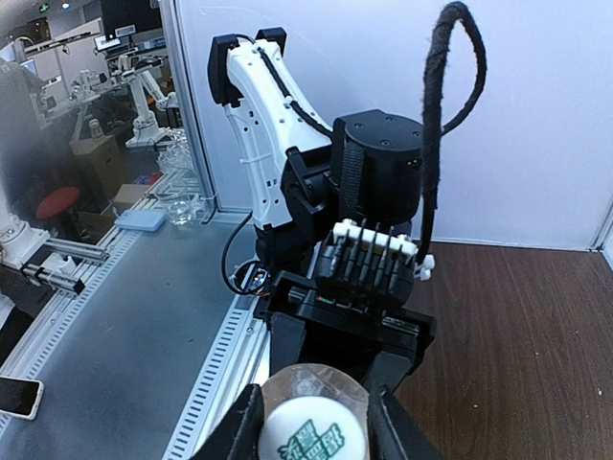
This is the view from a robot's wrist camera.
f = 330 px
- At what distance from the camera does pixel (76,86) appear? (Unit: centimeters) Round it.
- I'd say 244 centimeters.
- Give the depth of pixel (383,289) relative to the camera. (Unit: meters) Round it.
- Depth: 0.13 meters.
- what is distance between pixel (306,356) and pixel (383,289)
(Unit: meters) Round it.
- Approximately 0.08 meters.
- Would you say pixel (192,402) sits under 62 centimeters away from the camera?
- yes
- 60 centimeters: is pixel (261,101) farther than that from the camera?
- no
